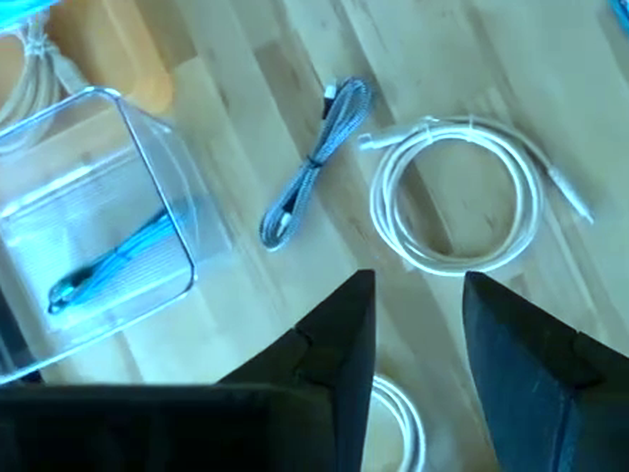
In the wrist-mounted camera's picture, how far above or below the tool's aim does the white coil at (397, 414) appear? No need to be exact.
Just 236 mm down.

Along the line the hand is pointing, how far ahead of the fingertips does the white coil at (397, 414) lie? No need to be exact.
That'd be 218 mm.

